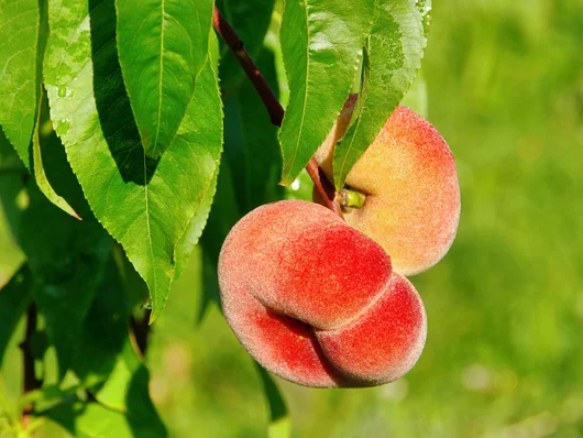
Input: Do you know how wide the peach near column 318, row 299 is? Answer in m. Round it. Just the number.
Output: 0.07
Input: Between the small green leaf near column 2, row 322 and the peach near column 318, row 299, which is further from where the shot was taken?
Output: small green leaf
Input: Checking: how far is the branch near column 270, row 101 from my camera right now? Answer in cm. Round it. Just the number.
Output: 41
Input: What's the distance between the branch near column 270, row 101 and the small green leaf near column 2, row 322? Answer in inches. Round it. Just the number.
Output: 7
